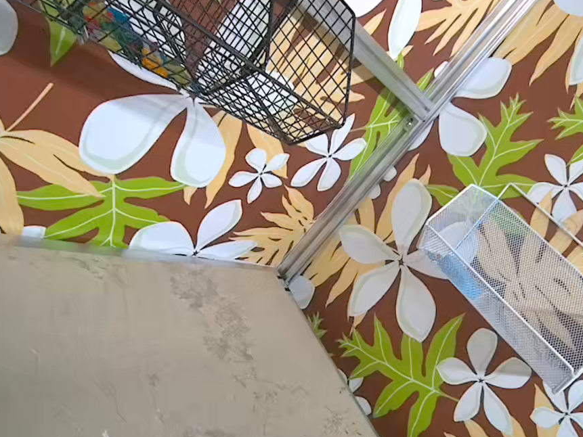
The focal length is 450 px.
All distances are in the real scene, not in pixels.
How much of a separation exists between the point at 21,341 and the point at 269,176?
0.392 meters

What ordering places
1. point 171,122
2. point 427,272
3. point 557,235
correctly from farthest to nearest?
point 427,272
point 557,235
point 171,122

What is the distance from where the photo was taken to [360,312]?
0.830 m

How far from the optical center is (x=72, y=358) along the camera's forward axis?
46.8cm

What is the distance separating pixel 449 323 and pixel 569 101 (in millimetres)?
363

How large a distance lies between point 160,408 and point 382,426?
440 millimetres

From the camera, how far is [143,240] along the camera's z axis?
0.685m

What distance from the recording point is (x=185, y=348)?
1.879 ft

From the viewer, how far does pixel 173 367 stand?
536mm

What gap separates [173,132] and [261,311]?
0.953 ft

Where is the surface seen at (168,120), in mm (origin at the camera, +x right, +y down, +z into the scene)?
(-139, -103, 576)

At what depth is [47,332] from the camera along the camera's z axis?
473mm

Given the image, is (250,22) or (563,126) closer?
(250,22)

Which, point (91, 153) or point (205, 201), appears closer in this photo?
point (91, 153)

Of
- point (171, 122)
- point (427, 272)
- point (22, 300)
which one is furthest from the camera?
point (427, 272)

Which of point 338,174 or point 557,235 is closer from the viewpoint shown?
point 557,235

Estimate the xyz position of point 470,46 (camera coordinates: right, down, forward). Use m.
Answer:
(0.295, -0.259, 0.749)

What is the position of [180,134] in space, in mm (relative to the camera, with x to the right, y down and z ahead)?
(-131, -92, 599)

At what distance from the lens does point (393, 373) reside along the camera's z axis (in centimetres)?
76.5

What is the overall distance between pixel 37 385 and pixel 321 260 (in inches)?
22.29

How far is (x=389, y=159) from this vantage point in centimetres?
82.3

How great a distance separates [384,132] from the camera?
80.6cm

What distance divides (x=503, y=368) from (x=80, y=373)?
565mm
